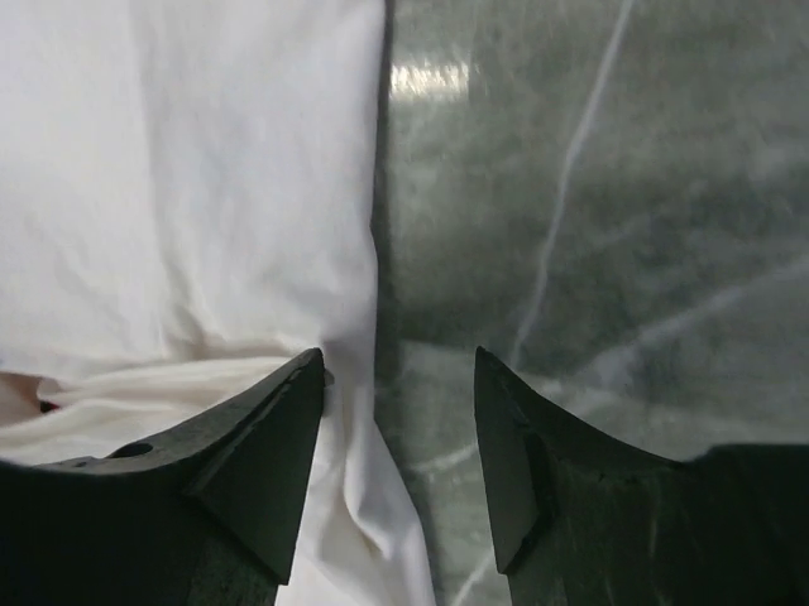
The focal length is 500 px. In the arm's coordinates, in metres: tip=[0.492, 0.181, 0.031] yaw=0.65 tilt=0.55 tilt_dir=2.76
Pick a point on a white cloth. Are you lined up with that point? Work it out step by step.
White cloth: pixel (186, 139)
Going straight down, the gripper lands at: (410, 343)
Error right in the picture ≈ -0.061 m
Error up in the picture ≈ 0.063 m
Picture right, in the arm's axes = (cos(yaw), sin(yaw)) = (cos(0.65), sin(0.65)) = (0.796, 0.605)
Picture up, in the arm's axes = (-sin(yaw), cos(yaw)) = (-0.605, 0.796)
Move = error right × picture right + error up × picture up = -0.061 × (0.796, 0.605) + 0.063 × (-0.605, 0.796) = (-0.087, 0.013) m
Target = tip + move = (0.492, 0.181) + (-0.087, 0.013) = (0.405, 0.194) m
Length of the move = √((-0.087)² + 0.013²) = 0.088 m
Lined up (within 0.02 m)? 0.088 ≥ 0.02, so no
